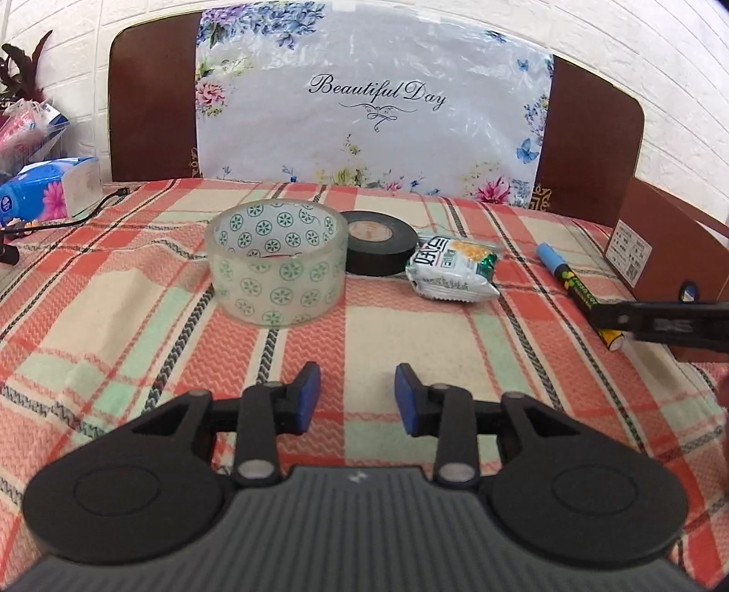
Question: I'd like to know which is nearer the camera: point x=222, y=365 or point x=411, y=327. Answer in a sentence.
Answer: Point x=222, y=365 and point x=411, y=327 differ in depth, and the closer of them is point x=222, y=365.

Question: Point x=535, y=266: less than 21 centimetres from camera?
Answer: no

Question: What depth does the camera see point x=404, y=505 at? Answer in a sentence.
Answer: The depth of point x=404, y=505 is 5.2 centimetres.

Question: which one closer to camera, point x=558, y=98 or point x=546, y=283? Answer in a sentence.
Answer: Between point x=558, y=98 and point x=546, y=283, the lens is nearest to point x=546, y=283.

